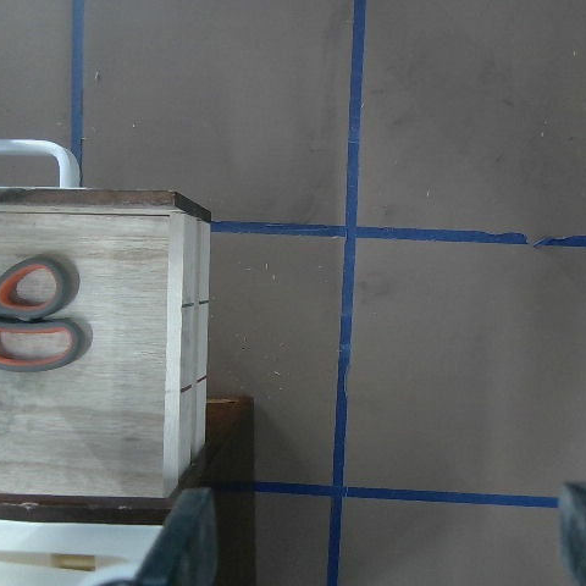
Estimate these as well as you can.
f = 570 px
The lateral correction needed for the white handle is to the left.
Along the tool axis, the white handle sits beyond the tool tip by 0.211 metres.
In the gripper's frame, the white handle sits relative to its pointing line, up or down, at 0.117 metres up.
